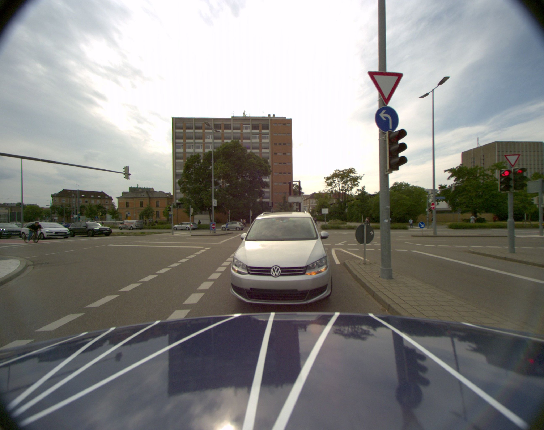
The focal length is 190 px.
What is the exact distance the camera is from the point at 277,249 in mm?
3661

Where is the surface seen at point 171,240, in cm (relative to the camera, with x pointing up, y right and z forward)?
(-191, -821, 1552)

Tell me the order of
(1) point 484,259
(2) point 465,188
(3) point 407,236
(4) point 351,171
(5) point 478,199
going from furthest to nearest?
(4) point 351,171 → (2) point 465,188 → (5) point 478,199 → (3) point 407,236 → (1) point 484,259

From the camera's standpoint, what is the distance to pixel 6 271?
21.2ft

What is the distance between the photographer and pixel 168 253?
9268 millimetres

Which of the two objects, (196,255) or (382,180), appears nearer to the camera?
(382,180)

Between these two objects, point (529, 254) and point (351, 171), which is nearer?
point (529, 254)

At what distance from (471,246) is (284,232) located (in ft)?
38.0

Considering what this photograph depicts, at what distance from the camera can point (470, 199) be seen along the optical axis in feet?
118

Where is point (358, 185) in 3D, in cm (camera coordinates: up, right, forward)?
(917, 2453, 5494)

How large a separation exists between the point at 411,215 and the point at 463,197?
1052 centimetres

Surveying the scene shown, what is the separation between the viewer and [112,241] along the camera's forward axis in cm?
1538

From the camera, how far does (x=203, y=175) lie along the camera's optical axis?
138 ft

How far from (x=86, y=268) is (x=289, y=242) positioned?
7.72 meters

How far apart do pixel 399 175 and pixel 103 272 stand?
8.99 m

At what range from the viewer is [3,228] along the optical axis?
19937 millimetres

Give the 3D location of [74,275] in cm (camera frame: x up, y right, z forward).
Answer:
(-186, -631, 606)

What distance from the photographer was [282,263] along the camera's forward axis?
10.1 ft

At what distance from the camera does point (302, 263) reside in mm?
3082

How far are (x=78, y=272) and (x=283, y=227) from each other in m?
7.28

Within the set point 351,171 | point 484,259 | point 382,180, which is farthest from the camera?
point 351,171

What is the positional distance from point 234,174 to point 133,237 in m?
25.3

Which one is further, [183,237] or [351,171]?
[351,171]
